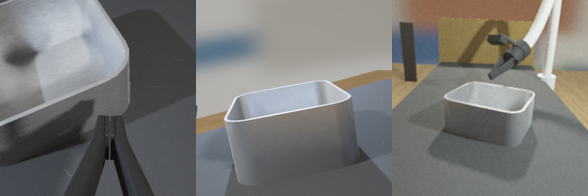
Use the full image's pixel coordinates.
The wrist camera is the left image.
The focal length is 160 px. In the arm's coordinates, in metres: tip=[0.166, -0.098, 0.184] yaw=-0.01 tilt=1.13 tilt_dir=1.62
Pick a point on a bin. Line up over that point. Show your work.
Bin: at (24, 75)
Going straight down, the gripper lands at: (119, 153)
Error right in the picture: about -0.152 m
Error up in the picture: about 0.121 m
Picture right, in the arm's axes = (cos(yaw), sin(yaw)) = (cos(-0.01), sin(-0.01)) = (1.000, -0.010)
Picture up, in the arm's axes = (-sin(yaw), cos(yaw)) = (0.010, 1.000)
Move = error right * picture right + error up * picture up = -0.152 * (1.000, -0.010) + 0.121 * (0.010, 1.000) = (-0.151, 0.123) m
Goal = tip + move = (0.166, -0.098) + (-0.151, 0.123) = (0.015, 0.025) m
Distance to move = sqrt((-0.151)^2 + 0.123^2) = 0.195 m
Lined up before moving (within 0.02 m)? 0.195 >= 0.02, so no
